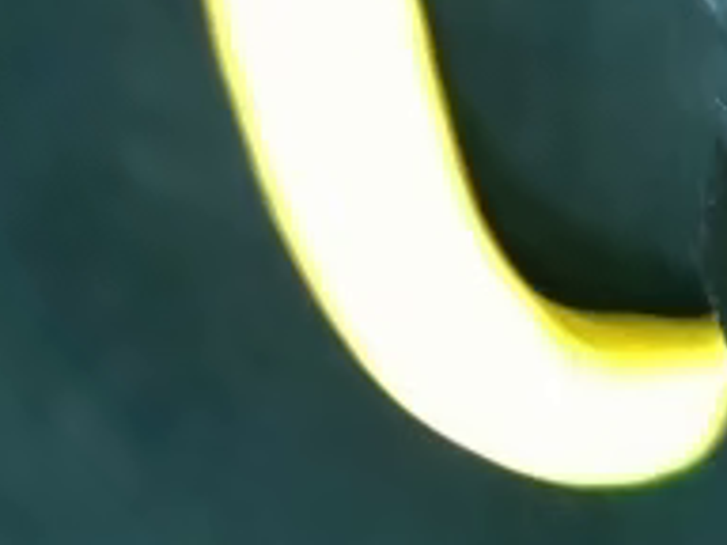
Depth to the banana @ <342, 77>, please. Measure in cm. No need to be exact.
Roughly 21 cm.
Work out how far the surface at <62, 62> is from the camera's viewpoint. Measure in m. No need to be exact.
I'd say 0.22 m.
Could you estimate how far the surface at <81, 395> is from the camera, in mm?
I'd say 252 mm.
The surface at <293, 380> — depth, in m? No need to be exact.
The surface at <293, 380> sits about 0.27 m away.
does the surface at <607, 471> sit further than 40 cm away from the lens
no
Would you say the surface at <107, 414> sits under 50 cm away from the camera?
yes
